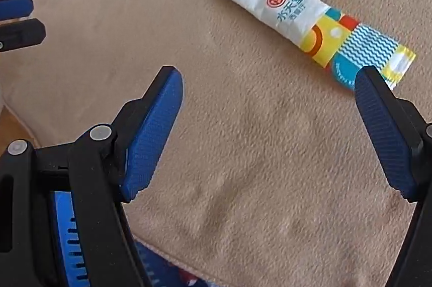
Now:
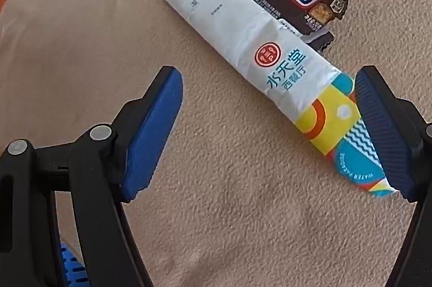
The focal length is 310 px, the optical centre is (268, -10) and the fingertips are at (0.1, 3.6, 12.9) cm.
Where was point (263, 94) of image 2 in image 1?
[274, 30]
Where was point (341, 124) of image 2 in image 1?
[335, 41]
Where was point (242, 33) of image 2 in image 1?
out of view
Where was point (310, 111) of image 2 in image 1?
[311, 34]
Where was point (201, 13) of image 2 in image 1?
out of view
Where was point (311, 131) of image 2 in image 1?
[312, 49]
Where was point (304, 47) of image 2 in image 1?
out of view
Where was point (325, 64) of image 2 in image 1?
[319, 2]
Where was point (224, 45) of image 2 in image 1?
out of view
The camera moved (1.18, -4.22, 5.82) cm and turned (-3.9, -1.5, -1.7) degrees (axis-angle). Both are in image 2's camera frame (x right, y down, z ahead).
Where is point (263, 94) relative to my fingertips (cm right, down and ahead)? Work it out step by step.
Match in image 1: (274, 30)
Lens distortion: small
Without the rotation = (274, 30) rotated by (3.9, 1.5, 1.7) degrees = (281, 9)
Shift in y = 9 − 94 = -85 px
Pixels from centre = 9 − (-10) = 19 px
Depth = (focal length × move down − pixels from centre × move ahead) / shift = (310 × (-4.22) − 19 × 5.82) / (-85) = (-1308.2 − 110.58) / (-85) = -1418.78 / (-85) = 16.7 cm
Right of the camera ≈ -0.3 cm
Down from the camera ≈ 5.9 cm
From the fingertips = (right, down, depth) − fingertips = (-0.3, 5.9, 16.7) − (0.1, 3.6, 12.9) = (-0.4, 2.3, 3.8) cm
Between the fingers? no
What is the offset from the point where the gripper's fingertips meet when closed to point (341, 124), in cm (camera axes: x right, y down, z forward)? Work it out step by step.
Match in image 1: (335, 41)
Lens distortion: too large to triangulate
Depth by eye ≈ 13.2 cm
Right of the camera ≈ 3.4 cm
Down from the camera ≈ 6.3 cm
From the fingertips = (right, down, depth) − fingertips = (3.4, 6.3, 13.2) − (0.1, 3.6, 12.9) = (3.3, 2.7, 0.3) cm
Between the fingers? no
